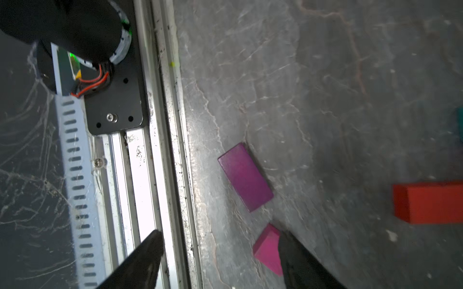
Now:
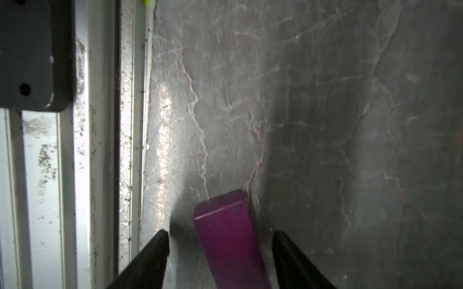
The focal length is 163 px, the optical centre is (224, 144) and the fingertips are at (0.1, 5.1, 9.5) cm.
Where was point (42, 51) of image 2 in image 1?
[136, 99]
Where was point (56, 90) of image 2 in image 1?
[143, 115]
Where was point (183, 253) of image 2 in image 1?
[218, 189]
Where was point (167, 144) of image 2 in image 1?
[197, 128]
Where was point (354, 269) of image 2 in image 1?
[325, 174]
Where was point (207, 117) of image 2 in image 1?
[215, 109]
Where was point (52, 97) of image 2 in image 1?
[142, 119]
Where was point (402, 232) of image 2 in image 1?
[346, 142]
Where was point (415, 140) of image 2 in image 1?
[333, 87]
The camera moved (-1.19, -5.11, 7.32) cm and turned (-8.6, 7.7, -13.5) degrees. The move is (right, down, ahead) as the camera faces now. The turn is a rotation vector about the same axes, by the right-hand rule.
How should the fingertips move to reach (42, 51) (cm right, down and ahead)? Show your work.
In image 1: (136, 99)
Lens distortion: small
With the camera's turn undone = (136, 99) rotated by (8.6, -7.7, 13.5) degrees = (117, 40)
Parallax in x = 117 - 42 = 75 px
Pixels from centre = 117 - 224 = -107 px
Depth = (focal length * move right - pixels from centre * move ahead) / parallax = (163 * (-1.19) - (-107) * 7.32) / 75 = (-193.97 - (-783.24)) / 75 = 589.27 / 75 = 7.9 cm
Right of the camera: about -8.9 cm
Down from the camera: about -4.2 cm
Offset = (right, down, depth) - fingertips = (-8.9, -4.2, 7.9) - (0.1, 5.1, 9.5) = (-9.0, -9.3, -1.6) cm
Would closing now pinch that exact spot? no
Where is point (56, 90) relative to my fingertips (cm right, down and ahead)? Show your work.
In image 1: (143, 115)
Lens distortion: small
With the camera's turn undone = (143, 115) rotated by (8.6, -7.7, 13.5) degrees = (122, 62)
Parallax in x = 122 - 56 = 66 px
Pixels from centre = 122 - 224 = -102 px
Depth = (focal length * move right - pixels from centre * move ahead) / parallax = (163 * (-1.19) - (-102) * 7.32) / 66 = (-193.97 - (-746.64)) / 66 = 552.67 / 66 = 8.4 cm
Right of the camera: about -8.7 cm
Down from the camera: about -2.6 cm
Offset = (right, down, depth) - fingertips = (-8.7, -2.6, 8.4) - (0.1, 5.1, 9.5) = (-8.8, -7.7, -1.1) cm
Would closing now pinch that exact spot? no
